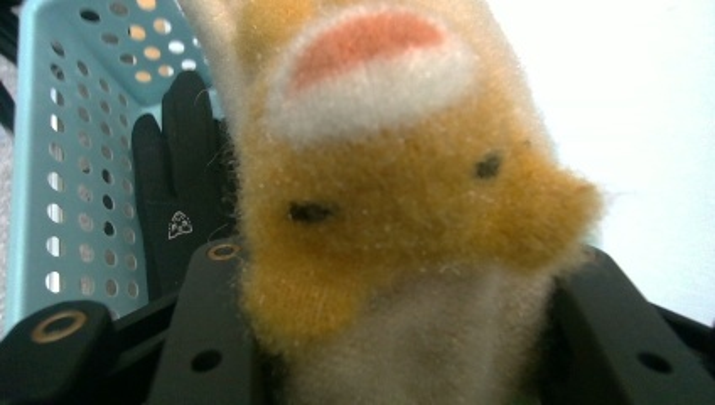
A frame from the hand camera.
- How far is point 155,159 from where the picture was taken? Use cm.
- 20.3 cm
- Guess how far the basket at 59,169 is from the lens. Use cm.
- 16.5 cm
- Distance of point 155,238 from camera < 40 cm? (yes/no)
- Yes
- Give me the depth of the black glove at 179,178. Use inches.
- 7.7 in
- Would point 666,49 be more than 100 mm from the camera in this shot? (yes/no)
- Yes
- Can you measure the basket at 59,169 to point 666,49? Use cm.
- 36.8 cm
